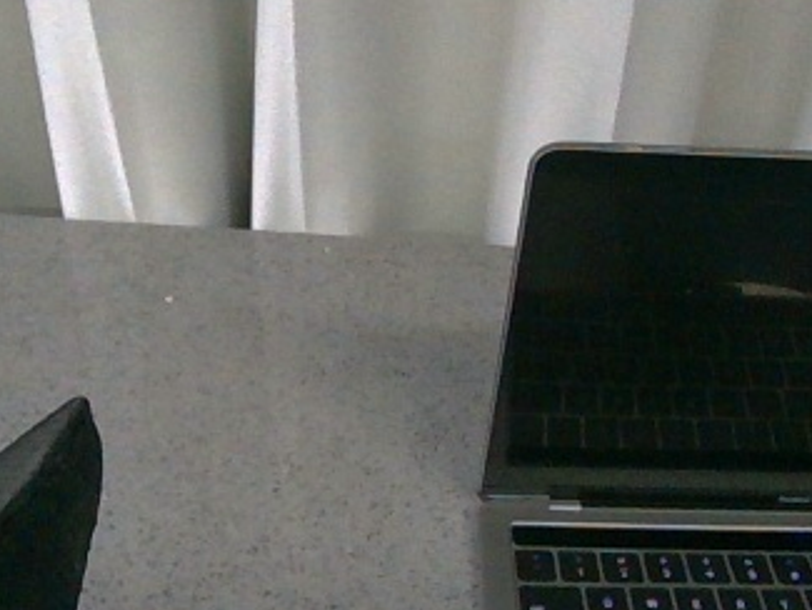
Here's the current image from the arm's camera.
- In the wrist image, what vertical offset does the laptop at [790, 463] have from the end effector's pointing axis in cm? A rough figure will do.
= 23 down
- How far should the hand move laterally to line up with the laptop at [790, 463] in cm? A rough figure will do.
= 15 to the right
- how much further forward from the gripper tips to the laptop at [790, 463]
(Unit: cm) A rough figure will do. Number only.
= 24
